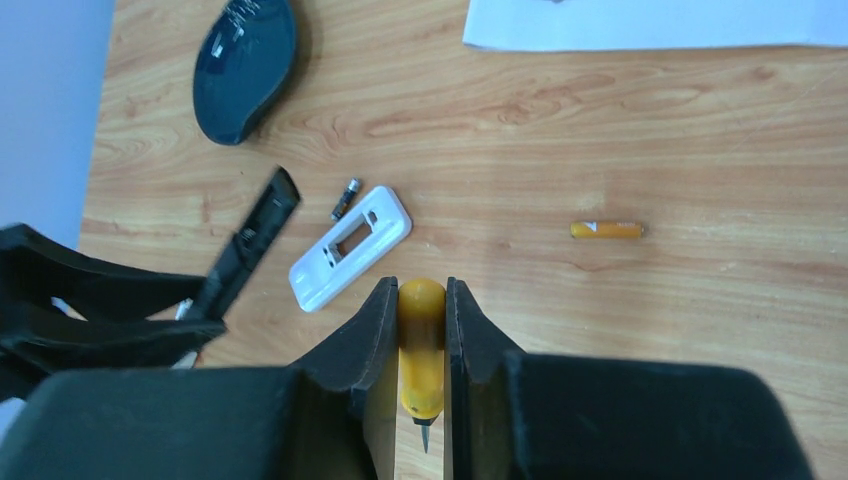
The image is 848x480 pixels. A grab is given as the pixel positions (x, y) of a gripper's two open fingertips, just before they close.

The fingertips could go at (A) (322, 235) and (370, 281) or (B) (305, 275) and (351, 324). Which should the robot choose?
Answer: A

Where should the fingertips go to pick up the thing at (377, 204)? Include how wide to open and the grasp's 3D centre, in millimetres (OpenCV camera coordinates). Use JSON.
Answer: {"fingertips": [[324, 224], [367, 296]], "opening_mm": 83, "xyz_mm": [-66, 18, 380]}

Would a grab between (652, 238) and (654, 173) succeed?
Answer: No

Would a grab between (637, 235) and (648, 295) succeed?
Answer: No

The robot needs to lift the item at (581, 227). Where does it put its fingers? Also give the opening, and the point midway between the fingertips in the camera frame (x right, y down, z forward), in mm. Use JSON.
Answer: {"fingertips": [[592, 274], [616, 187]], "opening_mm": 59, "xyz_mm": [120, -4, 277]}

